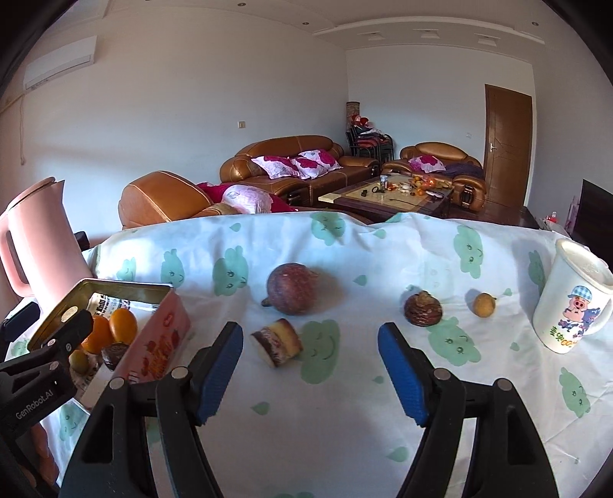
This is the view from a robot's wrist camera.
1. By how much does the camera's distance to pixel 112,296 exceed its distance to pixel 259,392?
Approx. 7.7 centimetres
2. Quick one: how much further out is pixel 245,156 than pixel 177,227?
Approx. 205.4 centimetres
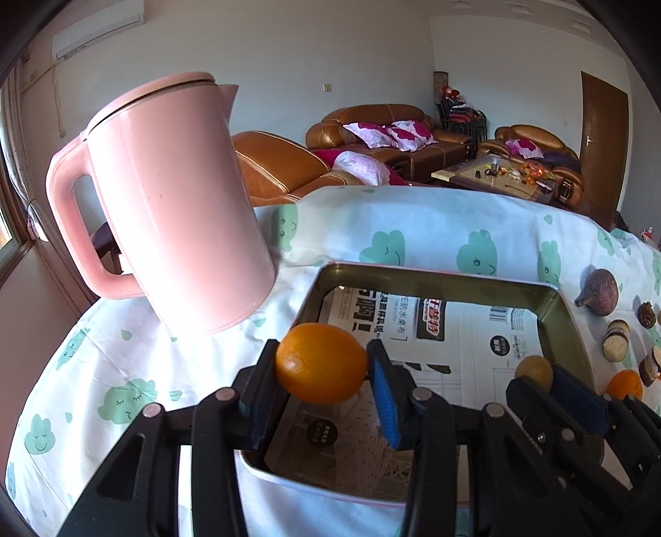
3. By how much does the camera's distance to pixel 474,178 exceed its distance to pixel 226,370?
Approx. 114.1 centimetres
4. Quick one: how much further out is pixel 425,222 than pixel 420,455?
Approx. 17.6 centimetres
